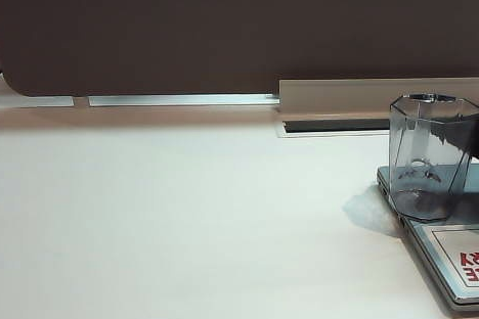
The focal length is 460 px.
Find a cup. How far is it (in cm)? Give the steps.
Location: (432, 125)
Endpoints: (410, 216), (440, 94)
Apparent size = √((440 - 410)² + (216 - 94)²) = 126 px
Real size ≈ 12.0 cm
Distance = focal length · real size / apparent size = 460 · 12.0 / 126 = 43.8 cm
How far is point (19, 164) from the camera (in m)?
0.57
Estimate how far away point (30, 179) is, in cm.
53.2
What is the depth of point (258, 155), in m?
0.61
